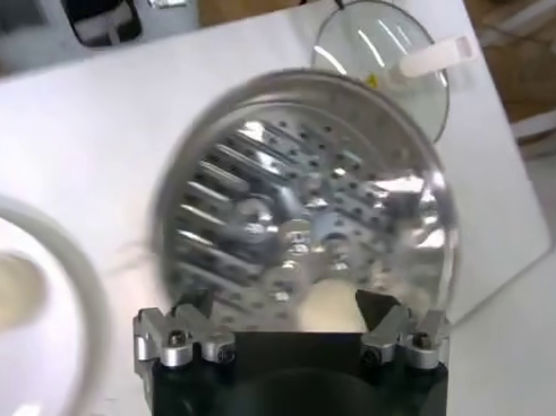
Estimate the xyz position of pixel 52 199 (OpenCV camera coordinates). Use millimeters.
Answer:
(-269, -10, 439)

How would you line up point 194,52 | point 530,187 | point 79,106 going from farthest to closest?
point 530,187, point 194,52, point 79,106

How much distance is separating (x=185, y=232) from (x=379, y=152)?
236 mm

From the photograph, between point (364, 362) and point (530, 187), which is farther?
point (530, 187)

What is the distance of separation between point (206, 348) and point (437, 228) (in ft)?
1.06

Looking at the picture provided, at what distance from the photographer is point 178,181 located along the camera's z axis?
0.34 meters

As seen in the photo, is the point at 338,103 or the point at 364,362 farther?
the point at 338,103

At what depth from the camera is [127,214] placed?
470mm

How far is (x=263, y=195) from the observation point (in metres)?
0.38

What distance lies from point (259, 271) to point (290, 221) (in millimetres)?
61

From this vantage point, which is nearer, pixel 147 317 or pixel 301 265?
pixel 147 317

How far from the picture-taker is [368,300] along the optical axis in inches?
8.15

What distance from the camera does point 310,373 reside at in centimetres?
13.9

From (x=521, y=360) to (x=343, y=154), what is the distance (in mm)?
392

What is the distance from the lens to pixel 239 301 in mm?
361

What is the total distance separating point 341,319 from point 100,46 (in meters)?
0.94

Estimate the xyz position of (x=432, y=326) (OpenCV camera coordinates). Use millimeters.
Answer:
(68, 52, 167)

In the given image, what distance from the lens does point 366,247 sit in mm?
423

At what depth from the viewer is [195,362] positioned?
0.15 meters

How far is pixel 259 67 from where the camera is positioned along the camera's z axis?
22.34 inches

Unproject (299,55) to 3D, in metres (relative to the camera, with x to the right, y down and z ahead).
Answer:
(0.034, -0.241, 0.598)

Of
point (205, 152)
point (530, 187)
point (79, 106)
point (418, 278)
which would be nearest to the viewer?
point (205, 152)

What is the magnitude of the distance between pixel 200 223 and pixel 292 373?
23.3cm
